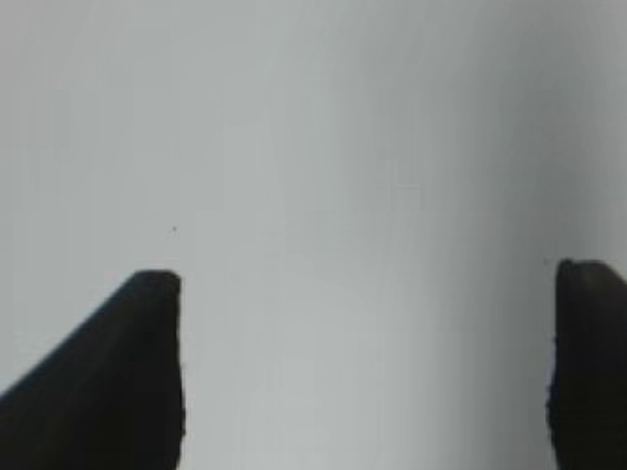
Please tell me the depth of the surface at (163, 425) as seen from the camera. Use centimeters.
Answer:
11.3 cm
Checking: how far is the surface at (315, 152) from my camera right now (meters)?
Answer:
0.417 m
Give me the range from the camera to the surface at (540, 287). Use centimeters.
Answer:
40.9 cm
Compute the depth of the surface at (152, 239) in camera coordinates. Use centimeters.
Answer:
42.3 cm
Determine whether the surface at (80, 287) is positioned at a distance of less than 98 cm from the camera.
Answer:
Yes
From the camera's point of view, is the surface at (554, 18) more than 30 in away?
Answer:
No
